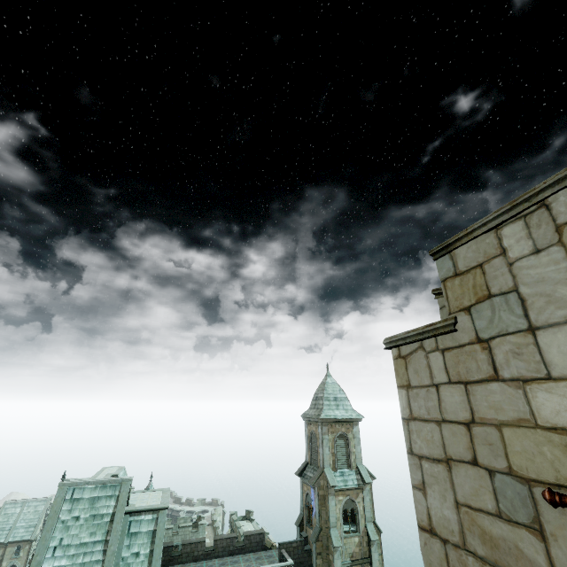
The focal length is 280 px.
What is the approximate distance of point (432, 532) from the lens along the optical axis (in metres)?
2.88

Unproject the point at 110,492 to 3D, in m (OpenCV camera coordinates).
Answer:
(-15.03, 18.10, 24.59)

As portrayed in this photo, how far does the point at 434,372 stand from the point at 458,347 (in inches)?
16.2

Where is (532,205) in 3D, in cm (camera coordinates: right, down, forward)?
(207, -65, 237)

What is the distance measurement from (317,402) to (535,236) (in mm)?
36388

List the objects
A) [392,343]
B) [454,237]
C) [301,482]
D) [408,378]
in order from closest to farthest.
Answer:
[454,237], [408,378], [392,343], [301,482]

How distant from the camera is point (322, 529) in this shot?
28453 millimetres

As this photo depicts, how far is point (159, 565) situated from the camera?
76.1 ft

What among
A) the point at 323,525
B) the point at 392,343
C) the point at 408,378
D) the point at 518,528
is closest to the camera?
the point at 518,528

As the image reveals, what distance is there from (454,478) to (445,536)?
22.6 inches

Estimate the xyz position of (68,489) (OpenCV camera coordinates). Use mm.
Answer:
(-18128, 17381, 23922)

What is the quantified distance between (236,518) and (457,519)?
57.7 metres

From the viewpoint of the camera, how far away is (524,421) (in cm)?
224

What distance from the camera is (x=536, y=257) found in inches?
91.0

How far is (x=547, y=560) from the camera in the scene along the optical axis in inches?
78.9

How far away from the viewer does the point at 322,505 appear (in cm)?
2928

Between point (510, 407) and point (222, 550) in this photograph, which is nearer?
point (510, 407)

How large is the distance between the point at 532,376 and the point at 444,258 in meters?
1.40

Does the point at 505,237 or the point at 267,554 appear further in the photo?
the point at 267,554

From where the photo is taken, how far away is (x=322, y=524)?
28.6 metres

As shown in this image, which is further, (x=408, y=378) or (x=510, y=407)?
(x=408, y=378)

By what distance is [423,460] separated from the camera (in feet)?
10.2

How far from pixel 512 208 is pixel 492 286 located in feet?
2.32
